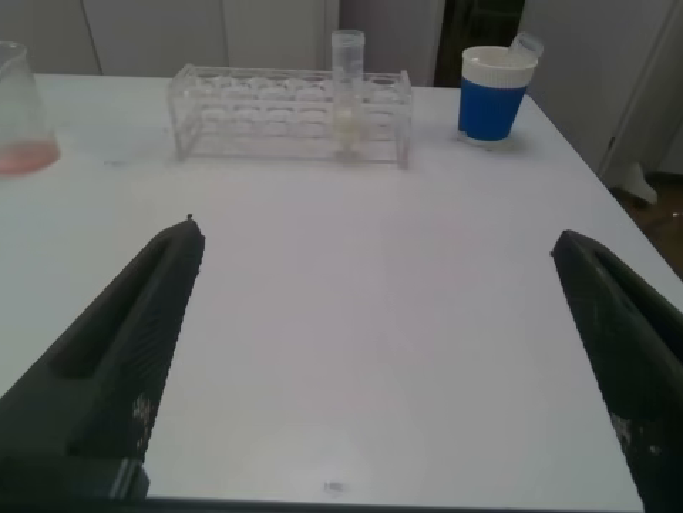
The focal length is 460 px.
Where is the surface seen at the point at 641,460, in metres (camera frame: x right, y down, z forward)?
(0.054, 0.037, 0.082)

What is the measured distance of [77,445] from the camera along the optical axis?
0.06 meters

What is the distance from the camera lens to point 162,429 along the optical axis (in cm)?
25.3

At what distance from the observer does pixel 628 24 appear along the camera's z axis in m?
1.35

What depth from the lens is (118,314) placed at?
0.09m

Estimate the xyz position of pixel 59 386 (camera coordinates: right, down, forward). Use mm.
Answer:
(-44, 20, 72)

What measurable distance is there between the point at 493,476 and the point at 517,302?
0.13 m

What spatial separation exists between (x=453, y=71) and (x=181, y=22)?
1.30 metres

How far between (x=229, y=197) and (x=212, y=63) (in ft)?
3.57

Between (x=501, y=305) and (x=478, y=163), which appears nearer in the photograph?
(x=501, y=305)

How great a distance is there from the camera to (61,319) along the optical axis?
308 millimetres

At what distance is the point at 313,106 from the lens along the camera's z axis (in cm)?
46.1

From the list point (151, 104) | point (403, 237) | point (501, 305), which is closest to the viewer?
point (501, 305)

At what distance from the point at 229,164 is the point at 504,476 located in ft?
1.22

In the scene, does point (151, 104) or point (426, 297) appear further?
point (151, 104)

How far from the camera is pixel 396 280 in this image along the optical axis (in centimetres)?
35.0

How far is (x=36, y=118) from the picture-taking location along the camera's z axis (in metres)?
0.44

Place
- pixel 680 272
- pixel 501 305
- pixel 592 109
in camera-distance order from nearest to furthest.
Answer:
pixel 501 305, pixel 680 272, pixel 592 109

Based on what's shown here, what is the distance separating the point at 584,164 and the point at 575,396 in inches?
12.21

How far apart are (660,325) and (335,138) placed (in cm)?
42.3

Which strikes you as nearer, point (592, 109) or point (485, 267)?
point (485, 267)

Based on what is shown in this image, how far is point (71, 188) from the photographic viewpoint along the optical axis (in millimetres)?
433

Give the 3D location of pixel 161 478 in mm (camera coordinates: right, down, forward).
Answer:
(-92, 113, 234)
